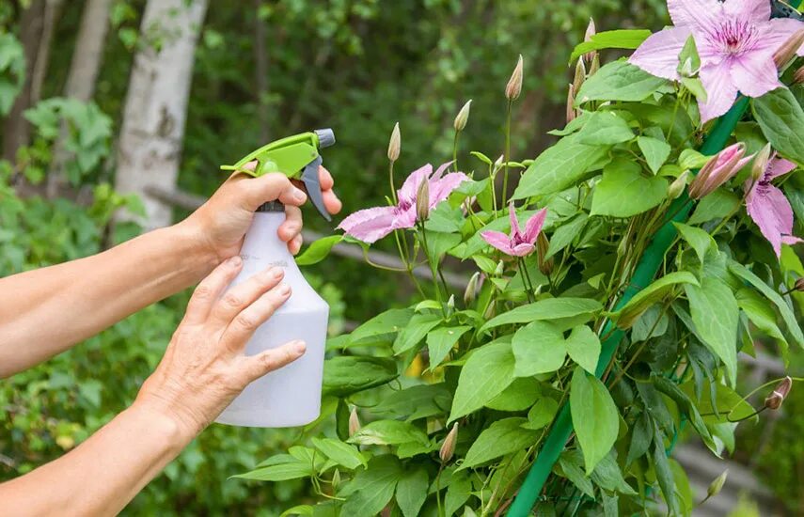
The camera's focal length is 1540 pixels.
What's the camera depth reading for the pink clematis flower near (405, 205) in metres? Just the number.
Answer:
1.44
Find the distance between the pink clematis flower near (405, 205) and the green leaf near (545, 311). Measure in metres. Just the number.
Answer:
0.23
depth check: the green leaf near (545, 311) beyond the spray nozzle?
Answer:
No
what depth is the white spray bottle near (303, 301) at
Measure in metres. Just the number.
Answer:
1.44
I'd like the distance from the camera to the pink petal near (771, 214). Measure in metres. Just the number.
Answer:
1.31
Estimate the distance from the camera to the surface at (297, 324). Measure in metres. Just the number.
Answer:
1.43
